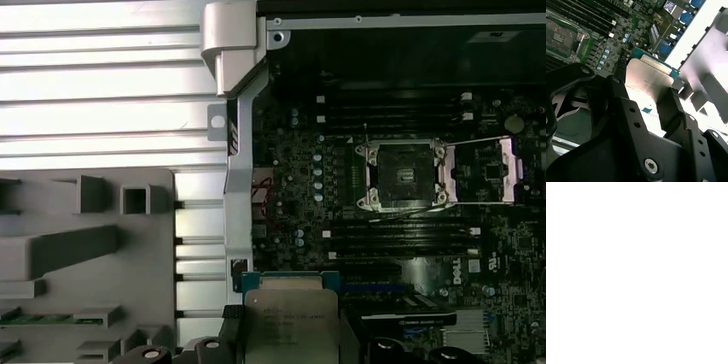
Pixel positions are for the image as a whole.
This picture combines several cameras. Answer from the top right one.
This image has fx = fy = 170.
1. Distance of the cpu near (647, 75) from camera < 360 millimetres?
yes
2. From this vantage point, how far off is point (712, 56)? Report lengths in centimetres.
I'd estimate 36.1 centimetres.
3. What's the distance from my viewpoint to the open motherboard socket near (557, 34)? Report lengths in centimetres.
Somewhere near 31.5 centimetres.
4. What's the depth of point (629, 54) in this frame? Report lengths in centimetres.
Around 33.5 centimetres.
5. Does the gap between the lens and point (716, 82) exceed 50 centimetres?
no
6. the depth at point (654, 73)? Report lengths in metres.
I'd say 0.143 metres.
